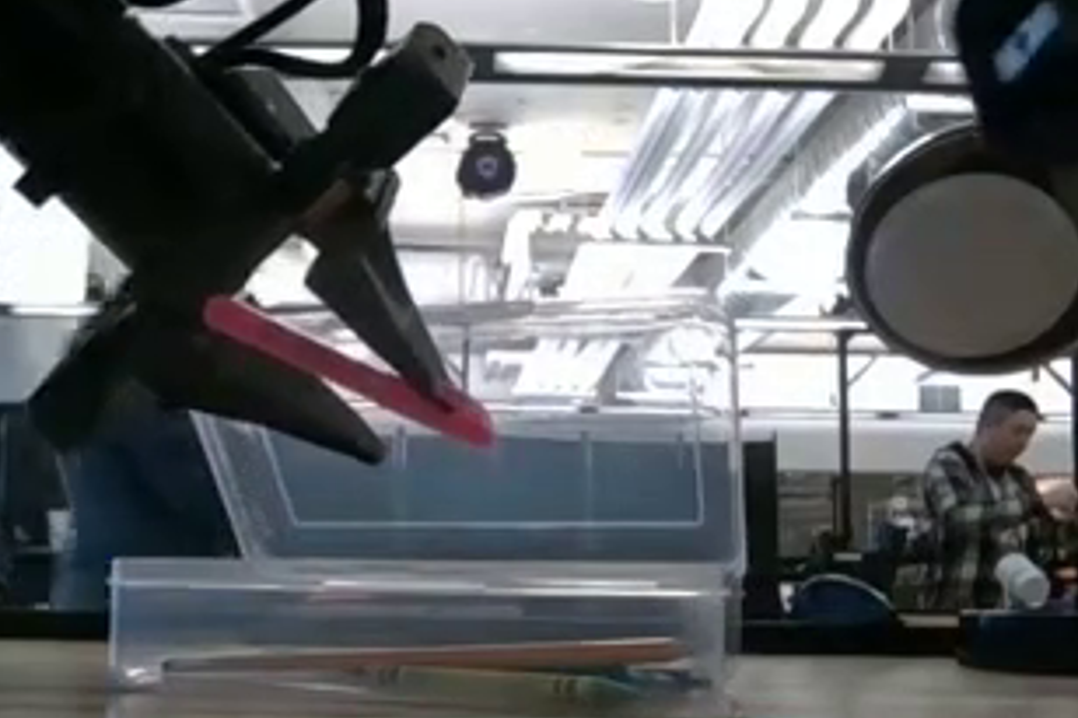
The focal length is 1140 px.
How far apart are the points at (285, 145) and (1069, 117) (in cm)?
22.2
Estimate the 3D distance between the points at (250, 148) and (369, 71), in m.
0.053
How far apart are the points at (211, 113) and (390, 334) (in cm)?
8.4
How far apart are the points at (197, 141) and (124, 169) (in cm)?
2.3
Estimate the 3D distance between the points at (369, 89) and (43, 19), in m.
0.092
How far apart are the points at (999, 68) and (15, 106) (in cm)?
27.8
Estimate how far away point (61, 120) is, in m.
0.322
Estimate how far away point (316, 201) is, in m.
0.345
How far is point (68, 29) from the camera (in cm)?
31.7
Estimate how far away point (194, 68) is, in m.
0.361
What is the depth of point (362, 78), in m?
0.310
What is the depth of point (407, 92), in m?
0.303
